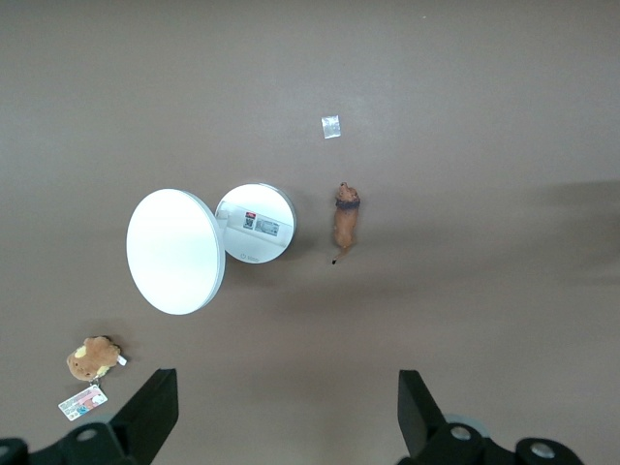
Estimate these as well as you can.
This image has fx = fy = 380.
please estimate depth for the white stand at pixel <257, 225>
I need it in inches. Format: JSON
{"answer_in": 21.8}
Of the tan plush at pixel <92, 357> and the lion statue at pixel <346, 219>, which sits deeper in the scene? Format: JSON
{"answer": "tan plush"}
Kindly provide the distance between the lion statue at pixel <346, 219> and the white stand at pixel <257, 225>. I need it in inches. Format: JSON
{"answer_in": 5.2}
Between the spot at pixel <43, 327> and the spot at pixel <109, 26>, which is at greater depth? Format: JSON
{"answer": "spot at pixel <43, 327>"}
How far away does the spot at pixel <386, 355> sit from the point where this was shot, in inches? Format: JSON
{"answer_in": 24.1}
